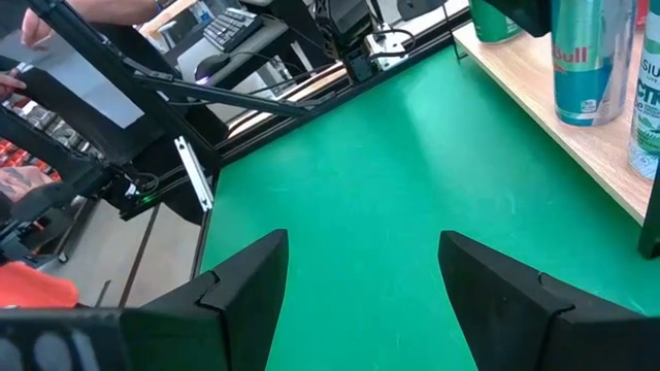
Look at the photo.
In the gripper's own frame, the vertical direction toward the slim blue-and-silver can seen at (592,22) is up.
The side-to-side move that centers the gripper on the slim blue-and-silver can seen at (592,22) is 18.0 cm right.
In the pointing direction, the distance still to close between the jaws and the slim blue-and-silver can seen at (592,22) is 17.6 cm.
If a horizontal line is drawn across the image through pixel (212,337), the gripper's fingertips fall above it.
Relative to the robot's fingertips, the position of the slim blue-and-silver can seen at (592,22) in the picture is higher.
